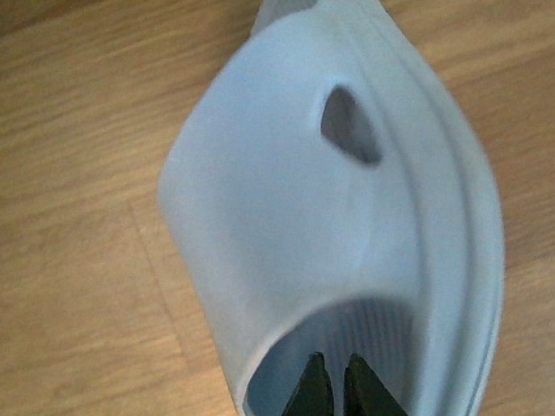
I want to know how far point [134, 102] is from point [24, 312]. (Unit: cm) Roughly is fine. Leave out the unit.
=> 13
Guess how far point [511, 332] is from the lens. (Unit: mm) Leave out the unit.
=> 301
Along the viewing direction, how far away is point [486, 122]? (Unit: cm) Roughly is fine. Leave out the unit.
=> 29
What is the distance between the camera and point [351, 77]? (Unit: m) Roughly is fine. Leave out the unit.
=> 0.12
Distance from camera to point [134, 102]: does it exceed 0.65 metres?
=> no
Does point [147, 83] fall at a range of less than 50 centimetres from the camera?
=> yes
